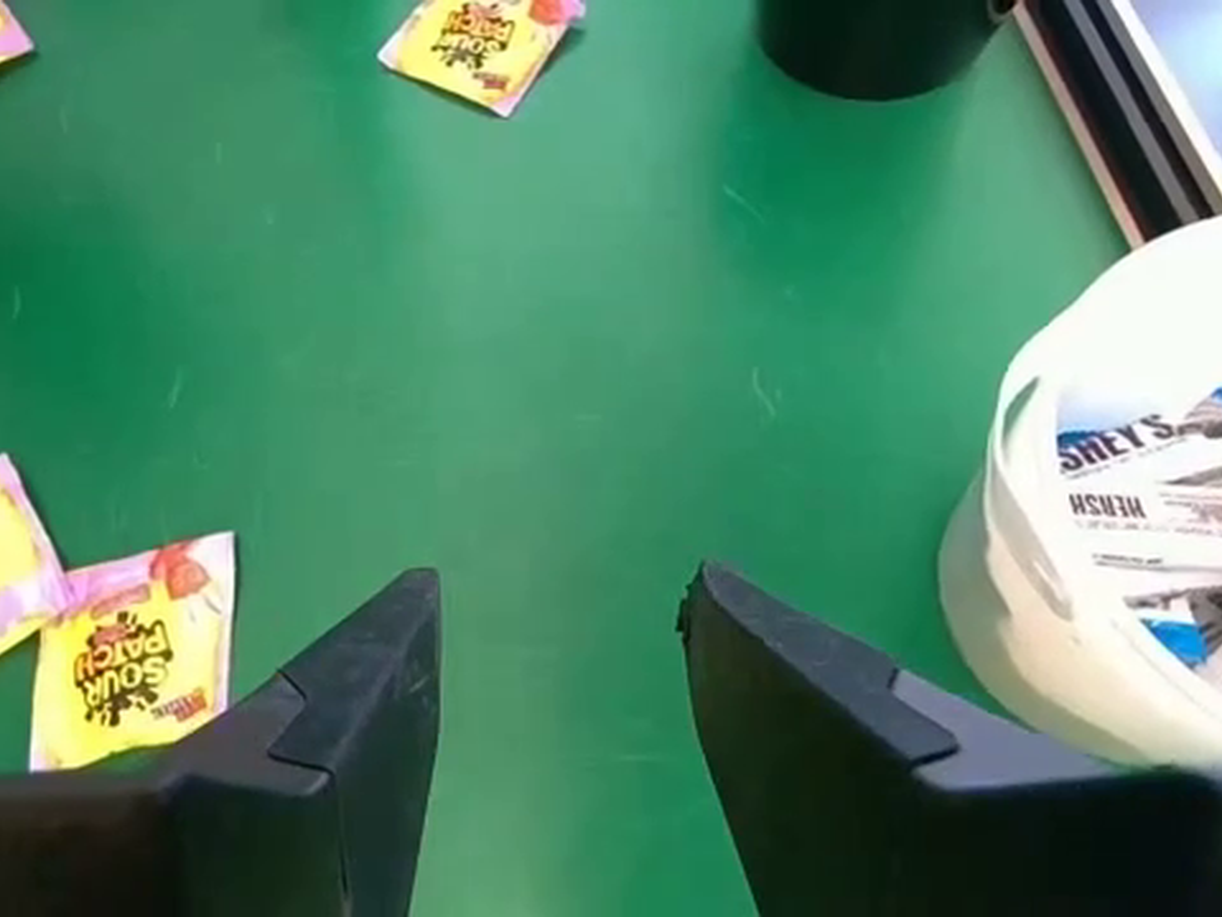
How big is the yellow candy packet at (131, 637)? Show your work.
Real size ≈ 7.2 cm
Endpoints: (131, 559), (131, 747)
Apparent size = 747 − 559 = 188 px
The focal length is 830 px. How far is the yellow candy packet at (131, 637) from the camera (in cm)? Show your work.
Distance = focal length × real size ÷ apparent size = 830 × 7.2 ÷ 188 = 31.8 cm
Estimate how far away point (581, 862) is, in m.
0.273
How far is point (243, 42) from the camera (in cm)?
45.0
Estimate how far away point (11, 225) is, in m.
0.414
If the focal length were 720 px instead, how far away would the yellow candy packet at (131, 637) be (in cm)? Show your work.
Distance = focal length × real size ÷ apparent size = 720 × 7.2 ÷ 188 = 27.6 cm
